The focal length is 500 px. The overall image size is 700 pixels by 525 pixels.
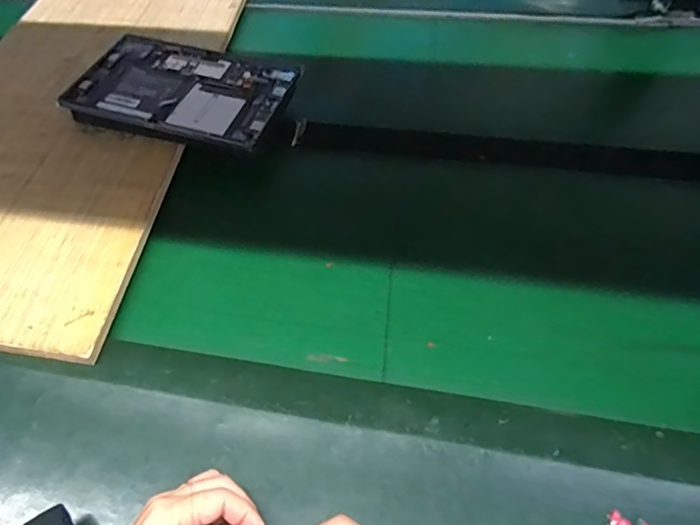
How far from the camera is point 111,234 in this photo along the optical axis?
0.47m

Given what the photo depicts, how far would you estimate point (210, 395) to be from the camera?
15.39 inches

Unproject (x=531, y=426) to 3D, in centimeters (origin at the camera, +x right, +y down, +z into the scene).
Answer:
(13.4, 12.8, 41.0)

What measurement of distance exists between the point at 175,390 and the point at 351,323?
0.17 meters

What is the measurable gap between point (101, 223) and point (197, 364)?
0.19 meters

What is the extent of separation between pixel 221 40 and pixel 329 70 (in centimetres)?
21.4

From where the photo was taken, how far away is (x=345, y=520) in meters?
0.30

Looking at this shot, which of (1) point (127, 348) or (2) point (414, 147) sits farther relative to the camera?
(2) point (414, 147)

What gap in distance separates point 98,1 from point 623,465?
89.9 centimetres

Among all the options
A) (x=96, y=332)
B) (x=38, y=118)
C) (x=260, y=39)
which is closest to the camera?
(x=96, y=332)

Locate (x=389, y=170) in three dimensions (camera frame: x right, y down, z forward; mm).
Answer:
(43, -113, 648)

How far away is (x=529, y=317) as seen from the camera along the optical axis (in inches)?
19.02

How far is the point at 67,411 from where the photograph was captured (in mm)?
371

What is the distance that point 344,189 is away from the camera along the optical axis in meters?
0.65

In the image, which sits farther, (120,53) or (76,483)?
(120,53)

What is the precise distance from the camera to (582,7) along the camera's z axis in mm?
937

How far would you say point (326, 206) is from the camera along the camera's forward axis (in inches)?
25.83

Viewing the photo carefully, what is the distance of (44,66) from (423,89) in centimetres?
61.3

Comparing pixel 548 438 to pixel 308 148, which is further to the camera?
pixel 308 148

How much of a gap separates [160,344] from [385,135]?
1.225 ft

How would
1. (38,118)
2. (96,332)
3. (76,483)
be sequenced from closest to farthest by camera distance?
(76,483) < (96,332) < (38,118)

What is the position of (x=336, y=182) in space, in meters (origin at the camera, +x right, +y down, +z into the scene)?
(-0.023, -0.100, 0.648)

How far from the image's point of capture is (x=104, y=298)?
0.42m
